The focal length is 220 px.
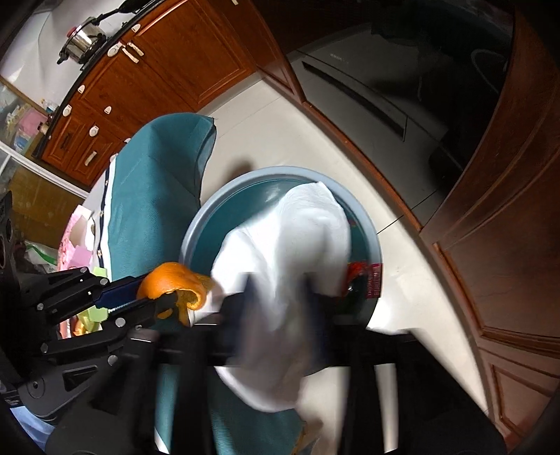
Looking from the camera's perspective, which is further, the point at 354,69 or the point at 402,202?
the point at 402,202

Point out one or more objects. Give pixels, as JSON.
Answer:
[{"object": "white tissue", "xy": [291, 245]}]

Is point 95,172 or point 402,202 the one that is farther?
point 95,172

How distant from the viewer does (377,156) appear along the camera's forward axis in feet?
1.516

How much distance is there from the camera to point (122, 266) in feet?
0.749

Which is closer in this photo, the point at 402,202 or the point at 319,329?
the point at 319,329

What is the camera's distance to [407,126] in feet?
0.882

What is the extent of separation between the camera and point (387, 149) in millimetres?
390

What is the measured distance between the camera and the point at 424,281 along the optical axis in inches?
18.88

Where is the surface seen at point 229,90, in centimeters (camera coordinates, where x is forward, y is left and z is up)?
(100.4, 26.7, 75.0)

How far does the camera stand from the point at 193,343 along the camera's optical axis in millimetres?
66

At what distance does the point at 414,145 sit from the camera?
0.282 metres

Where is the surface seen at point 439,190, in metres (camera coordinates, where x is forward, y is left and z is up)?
(0.285, -0.274, 0.059)

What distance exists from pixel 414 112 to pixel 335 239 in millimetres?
242

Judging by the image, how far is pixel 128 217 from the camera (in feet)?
0.820

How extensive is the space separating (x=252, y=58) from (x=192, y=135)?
75.6cm

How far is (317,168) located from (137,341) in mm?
728

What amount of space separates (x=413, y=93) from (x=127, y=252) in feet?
1.405
